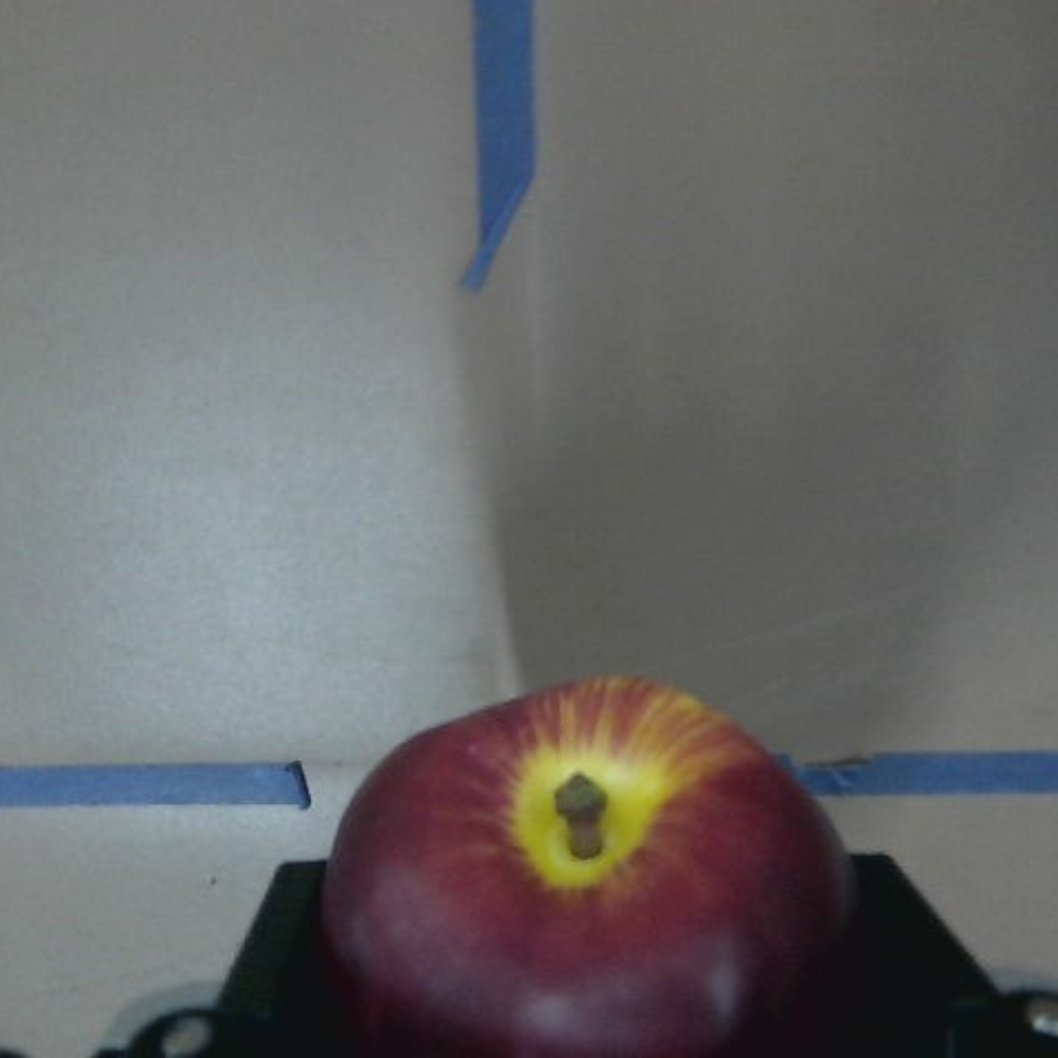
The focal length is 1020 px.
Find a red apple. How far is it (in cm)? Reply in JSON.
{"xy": [580, 869], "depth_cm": 12.1}
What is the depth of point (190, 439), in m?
0.190
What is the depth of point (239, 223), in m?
0.177
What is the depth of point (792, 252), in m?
0.172
